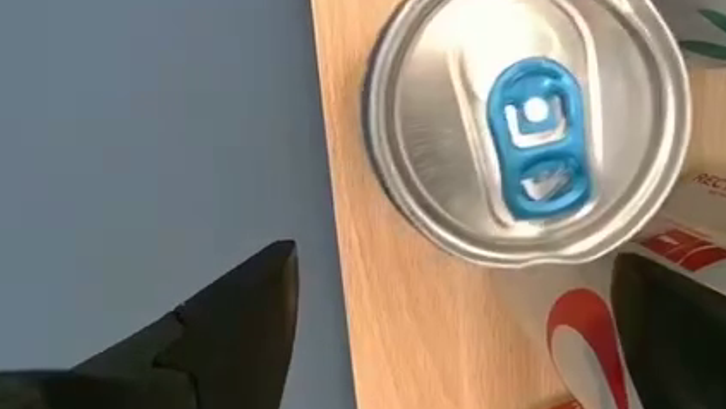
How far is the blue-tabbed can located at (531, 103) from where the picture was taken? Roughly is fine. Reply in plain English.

The camera sees the blue-tabbed can located at (531, 103) at a depth of 11 centimetres.

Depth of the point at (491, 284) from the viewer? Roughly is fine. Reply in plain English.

The point at (491, 284) has a depth from the camera of 23 centimetres.

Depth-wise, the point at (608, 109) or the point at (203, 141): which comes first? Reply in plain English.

Of the point at (608, 109) and the point at (203, 141), the lower depth value goes to the point at (608, 109).

